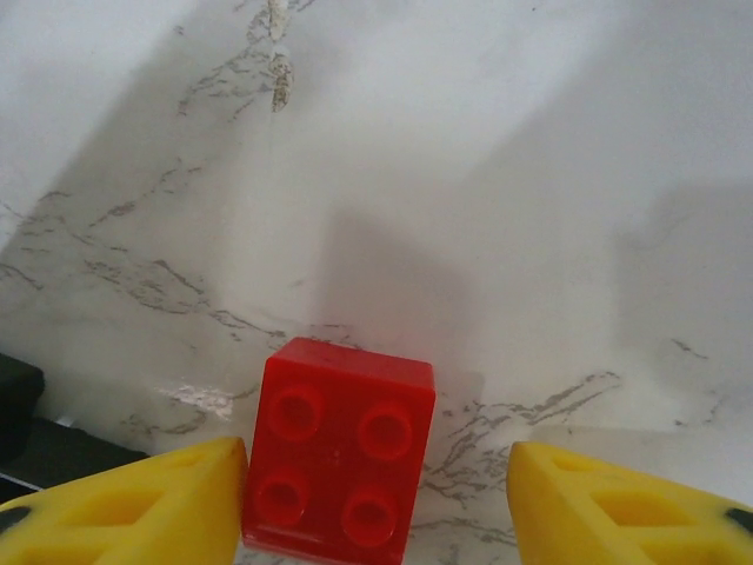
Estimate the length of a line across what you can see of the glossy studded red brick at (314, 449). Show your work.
Actual size ≈ 3.1 cm
Edges: (255, 438), (420, 471)
Size in pixels = √((420 − 255)² + (471 − 438)²) = 168 px
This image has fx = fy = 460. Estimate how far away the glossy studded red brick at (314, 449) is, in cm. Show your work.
Depth = focal length × actual size / size in pixels = 460 × 3.1 / 168 = 8.5 cm
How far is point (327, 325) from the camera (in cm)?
10.2
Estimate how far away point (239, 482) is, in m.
0.089
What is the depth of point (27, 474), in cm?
8.7
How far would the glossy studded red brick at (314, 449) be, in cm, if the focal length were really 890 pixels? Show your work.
Depth = focal length × actual size / size in pixels = 890 × 3.1 / 168 = 16.4 cm
